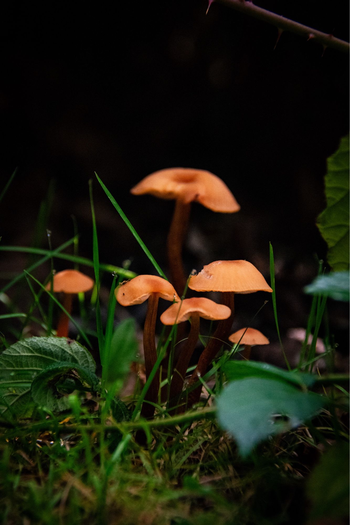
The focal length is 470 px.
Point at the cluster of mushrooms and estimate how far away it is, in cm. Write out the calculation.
Location: (173, 292)
Edge pixels: (173, 409), (188, 168)
Span in pixels = √((188 − 173)² + (409 − 168)²) = 241 px
Real span ≈ 12.2 cm
Depth = focal length × real span / span in pixels = 470 × 12.2 / 241 = 23.8 cm
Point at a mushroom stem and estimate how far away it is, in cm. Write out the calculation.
Location: (150, 354)
Edge pixels: (149, 416), (151, 293)
Span in pixels = √((151 − 149)² + (416 − 293)²) = 123 px
Real span ≈ 6.2 cm
Depth = focal length × real span / span in pixels = 470 × 6.2 / 123 = 23.7 cm
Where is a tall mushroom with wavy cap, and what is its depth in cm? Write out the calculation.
Location: (228, 287)
Edge pixels: (190, 402), (237, 260)
Span in pixels = √((237 − 190)² + (402 − 260)²) = 150 px
Real span ≈ 7.2 cm
Depth = focal length × real span / span in pixels = 470 × 7.2 / 150 = 22.6 cm
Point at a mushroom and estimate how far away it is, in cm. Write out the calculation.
Location: (138, 297)
Edge pixels: (144, 275), (151, 416)
Span in pixels = √((151 − 144)² + (416 − 275)²) = 141 px
Real span ≈ 6.9 cm
Depth = focal length × real span / span in pixels = 470 × 6.9 / 141 = 23.0 cm
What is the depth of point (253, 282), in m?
0.22
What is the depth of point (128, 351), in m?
0.22
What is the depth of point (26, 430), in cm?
19.9
